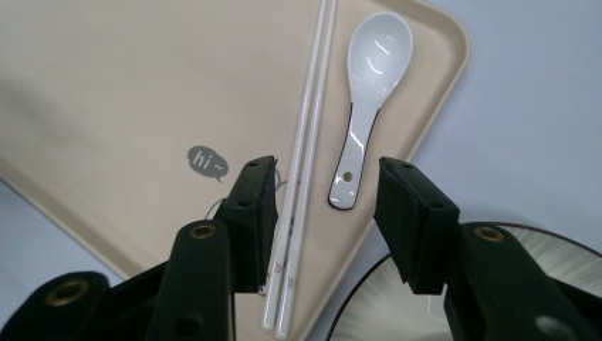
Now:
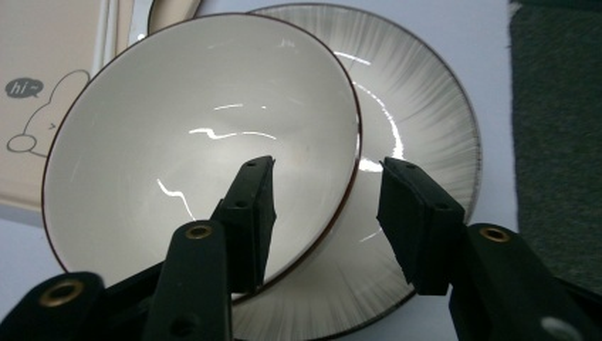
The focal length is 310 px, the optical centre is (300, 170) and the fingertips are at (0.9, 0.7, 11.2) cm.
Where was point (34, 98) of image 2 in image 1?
[217, 182]
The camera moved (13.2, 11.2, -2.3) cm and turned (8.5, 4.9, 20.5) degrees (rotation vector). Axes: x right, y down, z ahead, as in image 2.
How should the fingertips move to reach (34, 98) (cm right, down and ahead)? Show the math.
Match in image 1: (217, 182)
Lens distortion: small
Corrected for the turn = (217, 182) rotated by (-8.5, -4.9, -20.5) degrees = (204, 264)
Shift in x = 204 - 34 = 170 px
Pixels from centre = 204 - 300 = -96 px
Depth = (focal length × move right - pixels from centre × move ahead) / shift = (310 × 13.2 - (-96) × (-2.3)) / 170 = (4092 - 220.8) / 170 = 3871.2 / 170 = 22.8 cm
Right of the camera ≈ -19.8 cm
Down from the camera ≈ -5.3 cm
From the fingertips = (right, down, depth) - fingertips = (-19.8, -5.3, 22.8) - (0.9, 0.7, 11.2) = (-20.7, -6.0, 11.6) cm
Between the fingers? no
